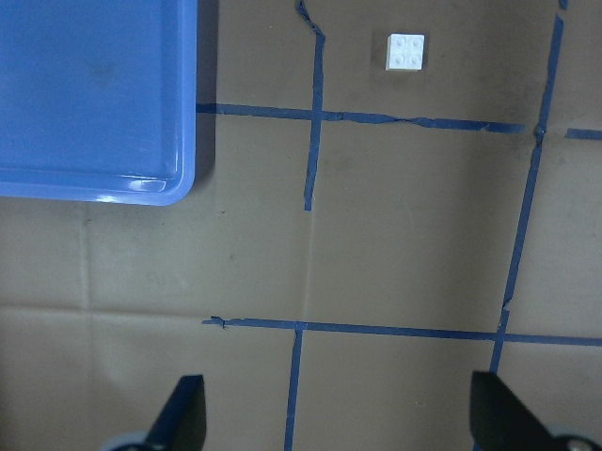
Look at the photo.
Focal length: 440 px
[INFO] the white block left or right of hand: Right.
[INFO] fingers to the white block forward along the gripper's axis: 284mm.
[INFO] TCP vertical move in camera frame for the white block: Up.
